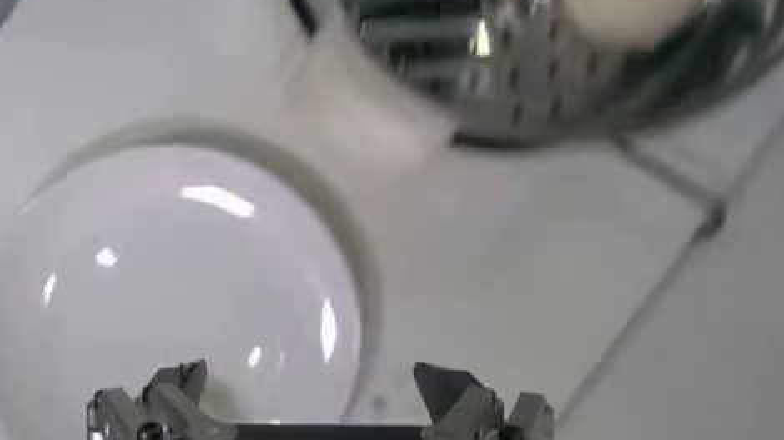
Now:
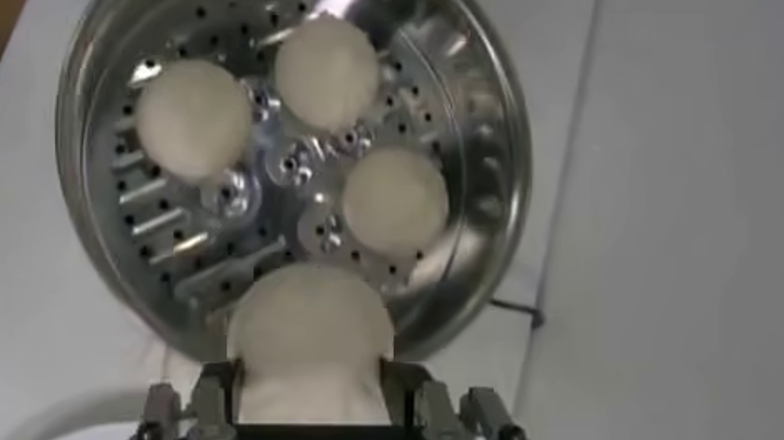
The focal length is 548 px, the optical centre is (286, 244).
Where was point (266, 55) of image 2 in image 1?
out of view
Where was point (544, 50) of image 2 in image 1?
out of view
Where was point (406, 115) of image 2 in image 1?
out of view
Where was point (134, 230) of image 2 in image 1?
out of view
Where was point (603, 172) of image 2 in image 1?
out of view
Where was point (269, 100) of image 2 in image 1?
out of view
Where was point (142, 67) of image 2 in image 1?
out of view
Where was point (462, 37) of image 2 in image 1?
out of view
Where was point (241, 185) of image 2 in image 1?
out of view
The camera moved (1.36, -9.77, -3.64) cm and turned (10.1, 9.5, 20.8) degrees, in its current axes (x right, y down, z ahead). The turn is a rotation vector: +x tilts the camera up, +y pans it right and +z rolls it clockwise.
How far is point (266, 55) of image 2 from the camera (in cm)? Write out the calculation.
Match in image 1: out of view, so can't triangulate
Depth ~ 39.8 cm
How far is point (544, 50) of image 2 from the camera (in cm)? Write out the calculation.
Match in image 1: out of view, so can't triangulate
Depth ~ 64.2 cm
